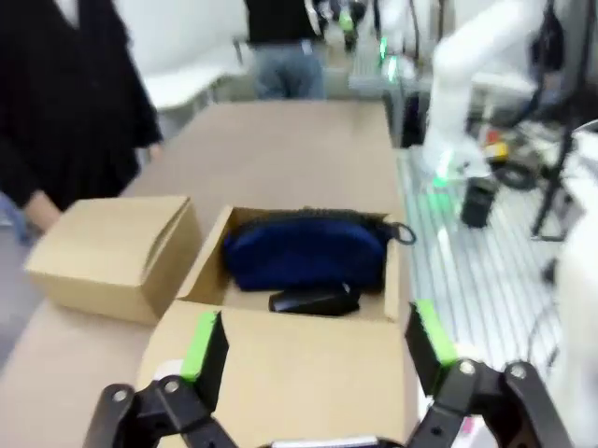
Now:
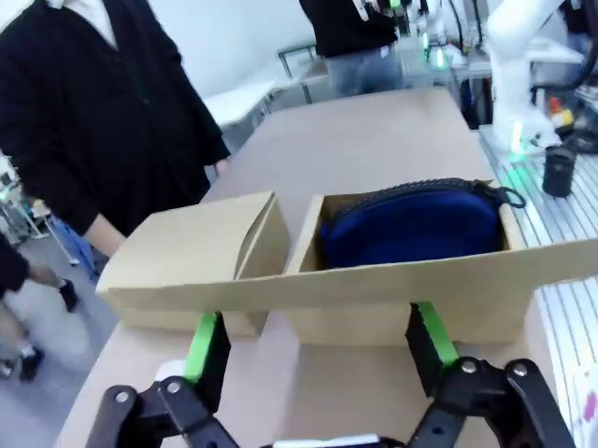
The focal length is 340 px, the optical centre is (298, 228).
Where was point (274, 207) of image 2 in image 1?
[188, 211]
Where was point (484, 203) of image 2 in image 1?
[372, 237]
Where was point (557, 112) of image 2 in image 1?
[492, 143]
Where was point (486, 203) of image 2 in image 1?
[374, 237]
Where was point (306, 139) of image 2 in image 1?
[237, 139]
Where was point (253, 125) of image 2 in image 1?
[194, 111]
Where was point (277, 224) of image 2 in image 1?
[190, 227]
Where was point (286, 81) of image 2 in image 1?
[236, 67]
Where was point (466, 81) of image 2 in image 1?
[415, 95]
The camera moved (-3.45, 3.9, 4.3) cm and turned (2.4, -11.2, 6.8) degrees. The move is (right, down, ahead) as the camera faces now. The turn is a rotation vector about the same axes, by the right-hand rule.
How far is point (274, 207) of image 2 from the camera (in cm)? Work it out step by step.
Match in image 1: (188, 211)
Lens distortion: small
Corrected for the turn = (188, 211) rotated by (-2.4, 11.2, -6.8) degrees = (257, 234)
Parallax in y = 234 - 207 = 27 px
Pixels from centre = 234 - 228 = 6 px
Depth = (focal length × move down - pixels from centre × move ahead) / parallax = (340 × 3.9 - 6 × 4.3) / 27 = (1326 - 25.8) / 27 = 1300.2 / 27 = 48.2 cm
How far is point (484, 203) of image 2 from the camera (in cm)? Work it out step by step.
Match in image 1: (372, 237)
Lens distortion: too large to triangulate
Depth by eye ≈ 32.7 cm
